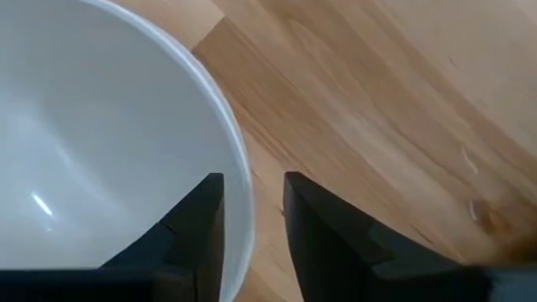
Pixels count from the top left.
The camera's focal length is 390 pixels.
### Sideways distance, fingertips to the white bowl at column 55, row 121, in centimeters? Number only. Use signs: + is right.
-9.3

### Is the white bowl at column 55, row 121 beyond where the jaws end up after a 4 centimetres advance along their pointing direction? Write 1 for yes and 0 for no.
1

